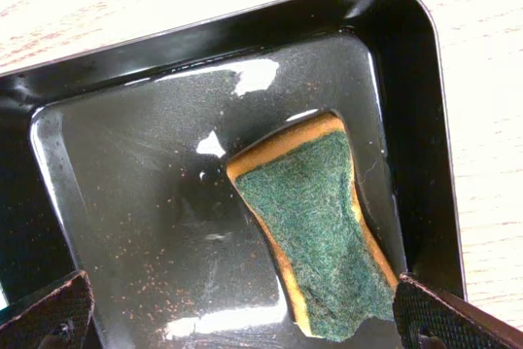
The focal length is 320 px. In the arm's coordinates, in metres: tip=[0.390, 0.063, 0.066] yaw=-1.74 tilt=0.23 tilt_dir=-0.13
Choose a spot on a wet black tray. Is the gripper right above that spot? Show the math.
Wet black tray: pixel (0, 126)
Going straight down, the gripper lands at: (243, 215)
Offset right in the picture: about -0.108 m
Offset up in the picture: about 0.045 m
Picture right, in the arm's axes = (cos(yaw), sin(yaw)) = (cos(-1.74), sin(-1.74)) = (-0.168, -0.986)
Picture up, in the arm's axes = (-sin(yaw), cos(yaw)) = (0.986, -0.168)
Move = offset right * picture right + offset up * picture up = -0.108 * (-0.168, -0.986) + 0.045 * (0.986, -0.168) = (0.063, 0.099) m
Goal = tip + move = (0.390, 0.063) + (0.063, 0.099) = (0.453, 0.162) m
Length of the move = sqrt(0.063^2 + 0.099^2) = 0.117 m
Lined up (within 0.02 m)? 0.117 >= 0.02, so no
